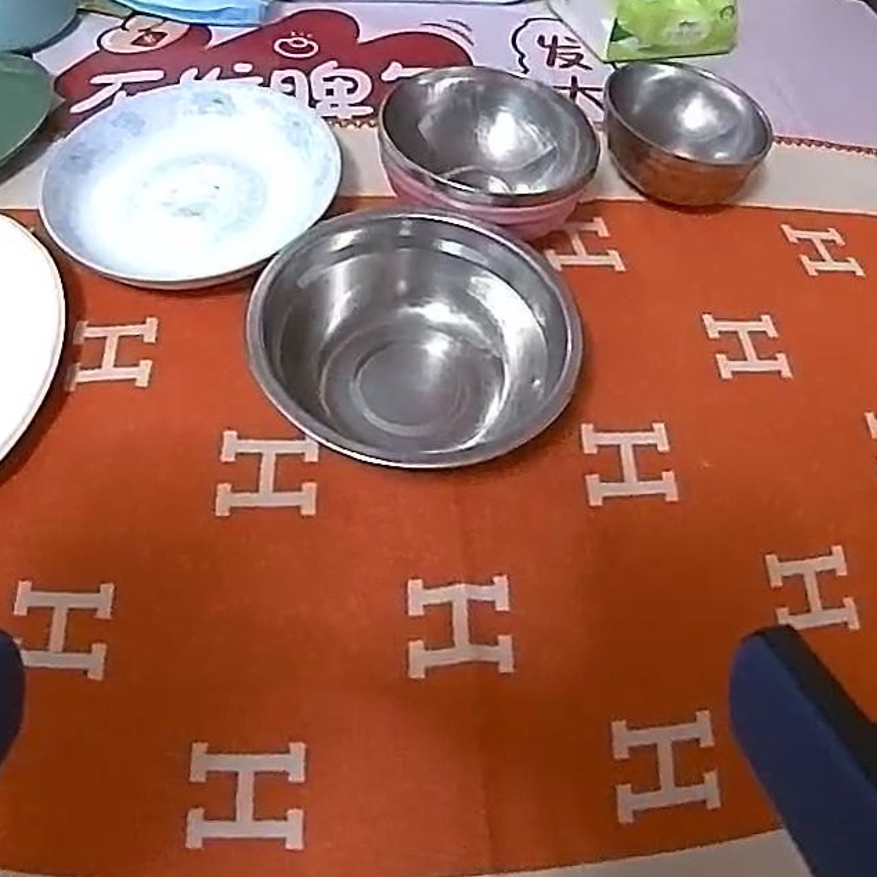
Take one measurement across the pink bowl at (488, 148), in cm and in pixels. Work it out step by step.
Physical span ≈ 12.2 cm
Opposite edges: (378, 115), (592, 176)
Span in pixels = √((592 − 378)² + (176 − 115)²) = 223 px
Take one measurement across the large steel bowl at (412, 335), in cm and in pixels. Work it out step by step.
Physical span ≈ 15.2 cm
Opposite edges: (248, 308), (579, 374)
Span in pixels = √((579 − 248)² + (374 − 308)²) = 338 px
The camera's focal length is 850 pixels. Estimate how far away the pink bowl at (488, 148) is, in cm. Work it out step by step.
Distance from the camera = focal length × physical span ÷ span in pixels = 850 × 12.2 ÷ 223 = 46.5 cm
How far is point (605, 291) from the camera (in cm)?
46.7
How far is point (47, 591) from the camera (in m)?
0.348
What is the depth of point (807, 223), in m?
0.513
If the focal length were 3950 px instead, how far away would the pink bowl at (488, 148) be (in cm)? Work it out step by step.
Distance from the camera = focal length × physical span ÷ span in pixels = 3950 × 12.2 ÷ 223 = 216.1 cm
